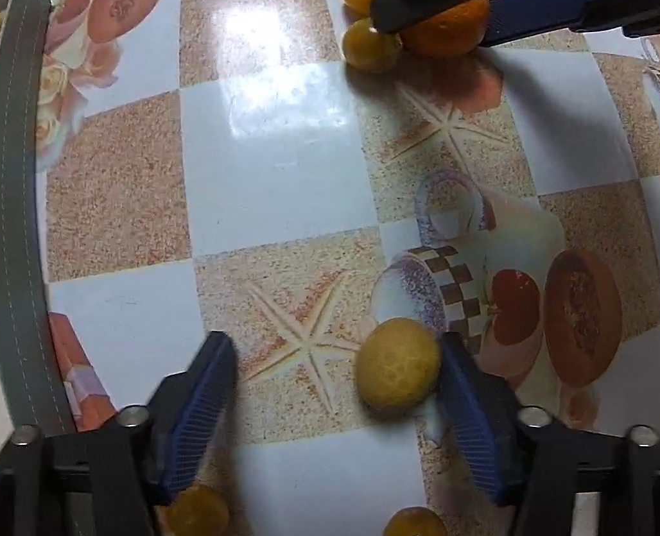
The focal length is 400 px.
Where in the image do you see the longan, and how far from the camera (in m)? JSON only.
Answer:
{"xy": [398, 364], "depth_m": 0.105}

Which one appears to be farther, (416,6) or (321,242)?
(321,242)

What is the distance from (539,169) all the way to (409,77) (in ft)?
0.20

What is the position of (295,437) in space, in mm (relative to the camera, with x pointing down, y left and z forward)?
(57, 11, 124)

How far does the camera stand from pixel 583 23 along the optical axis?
0.317ft

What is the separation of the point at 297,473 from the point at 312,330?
0.05 metres

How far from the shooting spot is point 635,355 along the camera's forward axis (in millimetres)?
128

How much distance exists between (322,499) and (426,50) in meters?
0.16

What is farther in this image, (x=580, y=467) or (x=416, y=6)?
(x=416, y=6)

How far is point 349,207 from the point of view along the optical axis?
131 mm

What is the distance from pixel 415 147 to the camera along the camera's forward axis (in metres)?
0.13

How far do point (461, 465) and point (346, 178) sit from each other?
110 millimetres

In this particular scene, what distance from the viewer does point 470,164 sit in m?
0.13

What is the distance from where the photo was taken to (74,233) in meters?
0.13

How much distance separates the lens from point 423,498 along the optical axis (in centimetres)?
12.2

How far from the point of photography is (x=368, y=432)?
0.408ft

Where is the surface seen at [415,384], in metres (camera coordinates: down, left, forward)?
(0.032, -0.023, 0.104)

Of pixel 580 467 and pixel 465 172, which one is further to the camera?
pixel 465 172
